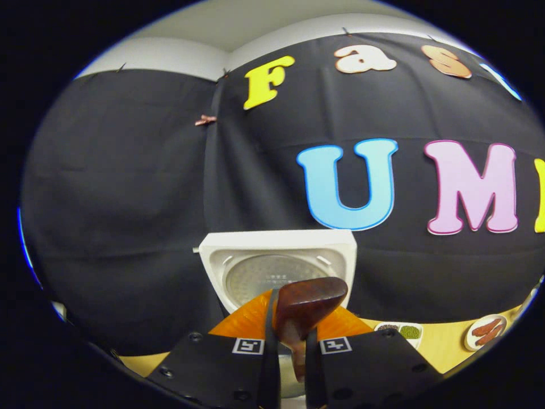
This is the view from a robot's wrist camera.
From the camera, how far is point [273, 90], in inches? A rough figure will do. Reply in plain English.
Point [273, 90] is at a depth of 24 in.
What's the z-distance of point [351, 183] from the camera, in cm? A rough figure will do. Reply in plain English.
The camera sees point [351, 183] at a depth of 49 cm.
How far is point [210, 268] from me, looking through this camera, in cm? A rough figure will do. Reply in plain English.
In this image, the depth of point [210, 268] is roughly 25 cm.
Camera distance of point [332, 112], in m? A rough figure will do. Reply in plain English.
The estimated depth of point [332, 112] from the camera is 0.51 m.
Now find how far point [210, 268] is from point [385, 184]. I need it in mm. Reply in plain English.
The actual distance between point [385, 184] and point [210, 268] is close to 479 mm.
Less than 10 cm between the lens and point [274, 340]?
Yes
